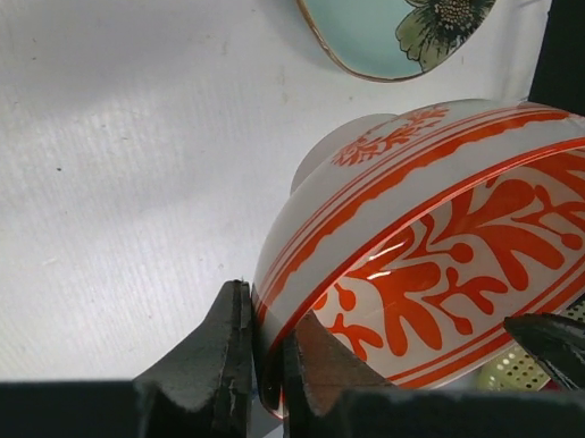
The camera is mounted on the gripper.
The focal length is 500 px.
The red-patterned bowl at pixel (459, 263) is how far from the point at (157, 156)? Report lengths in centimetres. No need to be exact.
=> roughly 16cm
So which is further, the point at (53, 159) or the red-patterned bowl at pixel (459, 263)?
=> the point at (53, 159)
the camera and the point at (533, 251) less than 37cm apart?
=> yep
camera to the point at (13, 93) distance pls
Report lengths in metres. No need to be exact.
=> roughly 0.20m
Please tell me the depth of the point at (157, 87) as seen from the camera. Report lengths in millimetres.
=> roughly 240mm
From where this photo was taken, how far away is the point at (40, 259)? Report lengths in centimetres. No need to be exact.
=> roughly 24cm
